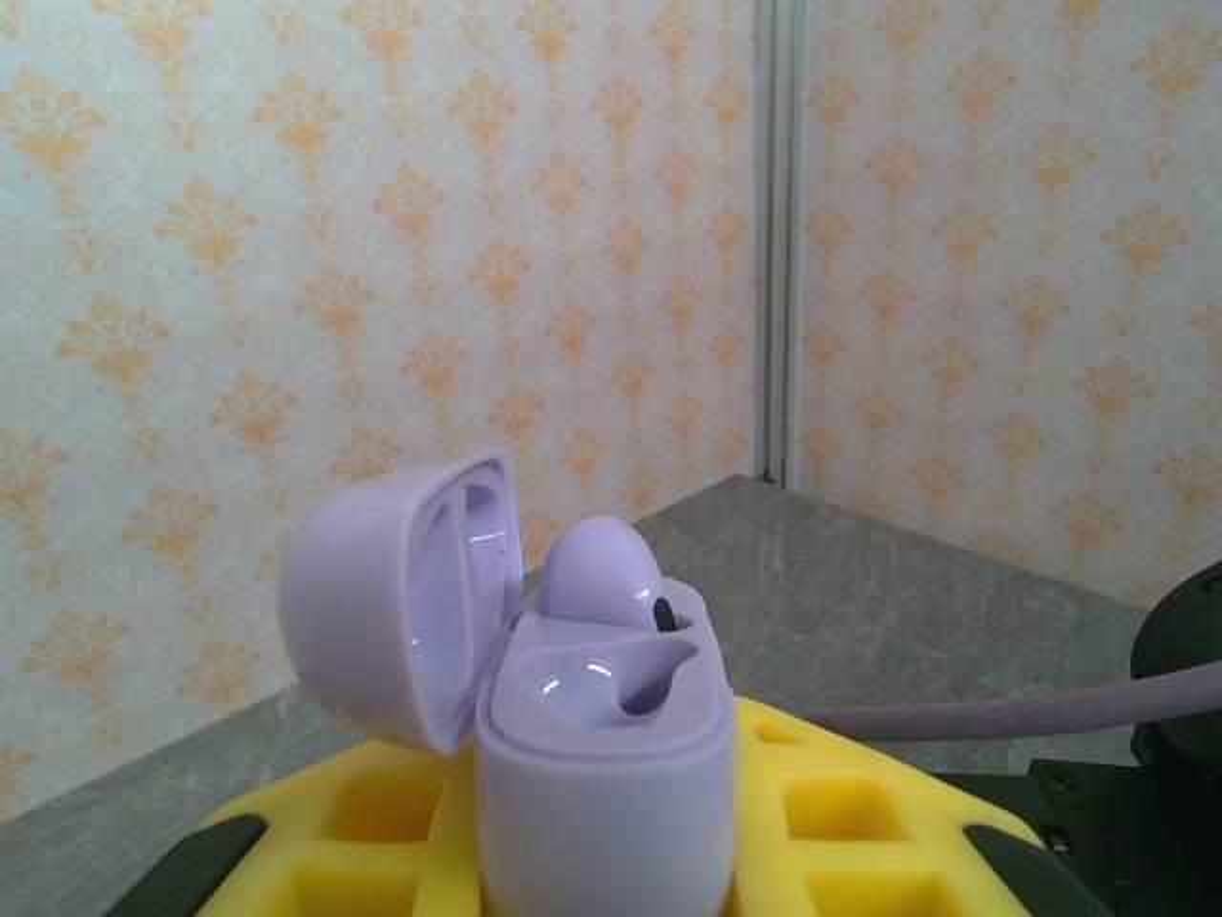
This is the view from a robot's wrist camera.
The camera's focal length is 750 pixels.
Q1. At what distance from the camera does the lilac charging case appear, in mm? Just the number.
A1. 51

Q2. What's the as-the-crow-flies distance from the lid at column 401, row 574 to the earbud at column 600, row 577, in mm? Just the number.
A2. 25

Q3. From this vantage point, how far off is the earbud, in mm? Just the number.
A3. 75

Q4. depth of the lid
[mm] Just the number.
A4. 56

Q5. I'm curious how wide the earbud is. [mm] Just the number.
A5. 12

